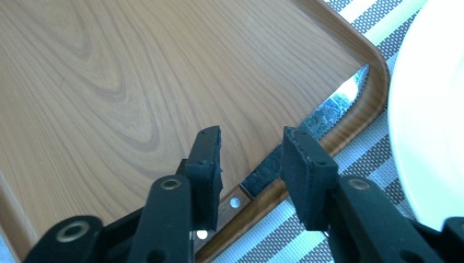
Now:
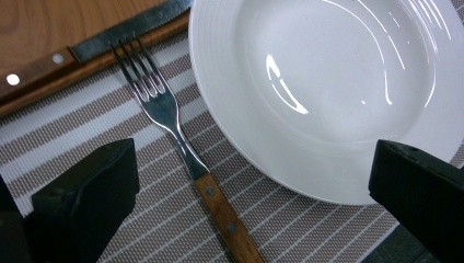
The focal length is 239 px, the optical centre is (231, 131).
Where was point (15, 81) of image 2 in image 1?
[204, 235]
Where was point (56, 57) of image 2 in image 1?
[233, 201]
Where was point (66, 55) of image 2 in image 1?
[240, 195]
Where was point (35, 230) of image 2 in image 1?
on the gripper
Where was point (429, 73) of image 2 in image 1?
out of view
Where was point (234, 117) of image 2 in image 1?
out of view
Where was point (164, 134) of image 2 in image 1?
out of view
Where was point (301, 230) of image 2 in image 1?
out of view
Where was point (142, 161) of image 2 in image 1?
out of view
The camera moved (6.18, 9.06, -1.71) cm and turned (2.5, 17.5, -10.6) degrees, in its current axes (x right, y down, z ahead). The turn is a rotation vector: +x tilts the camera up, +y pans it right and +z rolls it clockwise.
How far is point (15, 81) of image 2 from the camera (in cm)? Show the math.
Match in image 1: (204, 235)
Lens distortion: small
Corrected for the turn = (204, 235) rotated by (-2.5, -17.5, 10.6) degrees = (101, 244)
Parallax in y = 244 − 81 = 163 px
Pixels from centre = 244 − 131 = 113 px
Depth = (focal length × move down − pixels from centre × move ahead) / parallax = (239 × 9.06 − 113 × (-1.71)) / 163 = (2165.34 − (-193.23)) / 163 = 2358.57 / 163 = 14.5 cm
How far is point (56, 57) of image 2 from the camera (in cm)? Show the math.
Match in image 1: (233, 201)
Lens distortion: small
Corrected for the turn = (233, 201) rotated by (-2.5, -17.5, 10.6) degrees = (142, 209)
Parallax in y = 209 − 57 = 152 px
Pixels from centre = 209 − 131 = 78 px
Depth = (focal length × move down − pixels from centre × move ahead) / parallax = (239 × 9.06 − 78 × (-1.71)) / 152 = (2165.34 − (-133.38)) / 152 = 2298.72 / 152 = 15.1 cm
